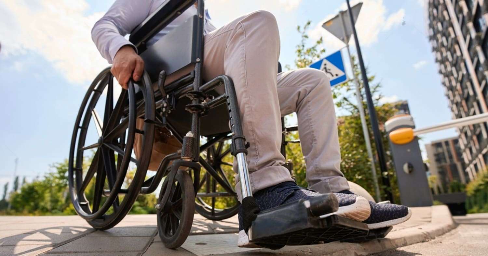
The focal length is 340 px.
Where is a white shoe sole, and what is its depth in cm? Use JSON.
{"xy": [342, 211], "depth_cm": 67.1}
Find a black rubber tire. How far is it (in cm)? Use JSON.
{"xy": [107, 151], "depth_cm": 134.9}
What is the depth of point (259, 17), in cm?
92.5
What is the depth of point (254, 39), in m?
0.90
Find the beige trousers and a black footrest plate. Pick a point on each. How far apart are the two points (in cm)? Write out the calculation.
Beige trousers: pixel (276, 101), depth ~ 87.5 cm
Black footrest plate: pixel (302, 227), depth ~ 62.9 cm
Difference across the image ~ 25.1 cm
Depth difference = 87.5 - 62.9 = 24.6 cm
Straight-line distance = sqrt(difference across the image**2 + depth difference**2) = sqrt(25.1**2 + 24.6**2) = 35.1 cm
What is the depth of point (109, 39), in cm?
111.3
